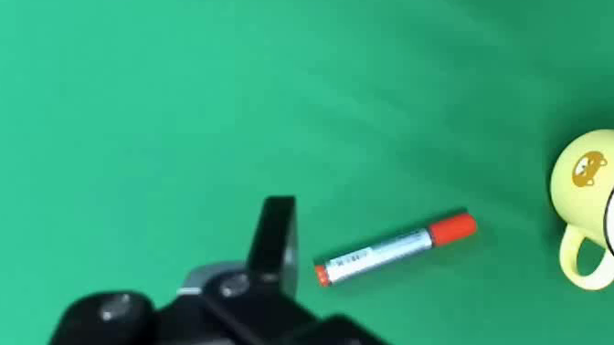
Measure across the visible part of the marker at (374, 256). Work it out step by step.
Actual size ≈ 12.7 cm
Endpoints: (318, 276), (475, 221)
Apparent size = √((475 - 318)² + (276 - 221)²) = 166 px
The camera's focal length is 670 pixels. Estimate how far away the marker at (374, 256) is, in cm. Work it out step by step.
Depth = focal length × actual size / apparent size = 670 × 12.7 / 166 = 51.3 cm
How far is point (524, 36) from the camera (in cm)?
50.1
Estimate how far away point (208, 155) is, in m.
0.46
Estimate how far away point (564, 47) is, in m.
0.51
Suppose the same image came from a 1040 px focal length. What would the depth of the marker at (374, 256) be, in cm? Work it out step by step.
Depth = focal length × actual size / apparent size = 1040 × 12.7 / 166 = 79.6 cm
